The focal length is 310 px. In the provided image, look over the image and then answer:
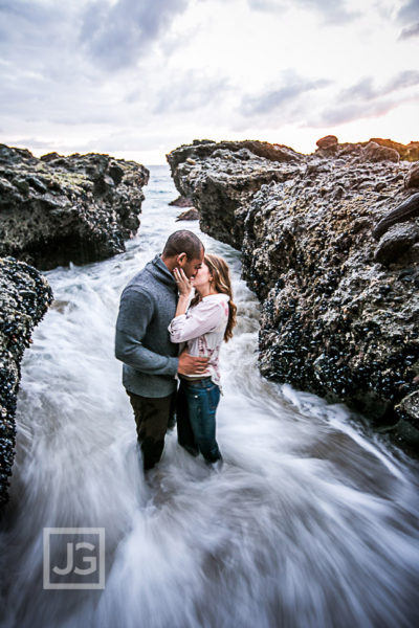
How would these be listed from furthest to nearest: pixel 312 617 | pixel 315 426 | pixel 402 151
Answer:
pixel 402 151, pixel 315 426, pixel 312 617

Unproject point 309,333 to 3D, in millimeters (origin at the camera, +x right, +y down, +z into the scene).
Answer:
(1386, 268, 4258)

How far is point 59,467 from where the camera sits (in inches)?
147

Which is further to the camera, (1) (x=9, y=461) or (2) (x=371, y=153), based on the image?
(2) (x=371, y=153)

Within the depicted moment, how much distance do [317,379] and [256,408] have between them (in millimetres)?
1104

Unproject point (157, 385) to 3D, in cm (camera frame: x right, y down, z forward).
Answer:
(-44, 61, 261)

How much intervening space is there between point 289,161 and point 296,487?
12.6 m

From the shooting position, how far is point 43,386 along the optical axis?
16.7ft

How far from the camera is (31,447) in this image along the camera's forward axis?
3.93 m

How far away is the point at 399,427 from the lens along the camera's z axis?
11.3ft

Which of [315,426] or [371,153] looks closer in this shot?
[315,426]

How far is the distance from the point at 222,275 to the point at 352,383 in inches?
82.9

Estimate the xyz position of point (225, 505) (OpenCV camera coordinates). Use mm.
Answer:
(171, 2017, 3242)

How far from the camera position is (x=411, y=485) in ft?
10.4

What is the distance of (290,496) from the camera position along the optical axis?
331cm

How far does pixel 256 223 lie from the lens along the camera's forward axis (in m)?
6.93

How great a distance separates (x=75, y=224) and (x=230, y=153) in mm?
6395

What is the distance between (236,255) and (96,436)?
8.54 meters

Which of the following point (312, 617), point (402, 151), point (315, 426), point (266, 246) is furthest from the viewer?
point (402, 151)

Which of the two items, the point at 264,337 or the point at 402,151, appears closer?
the point at 264,337

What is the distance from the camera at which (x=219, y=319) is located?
248 centimetres

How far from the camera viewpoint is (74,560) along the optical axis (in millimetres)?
2746

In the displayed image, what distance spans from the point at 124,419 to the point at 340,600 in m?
3.29
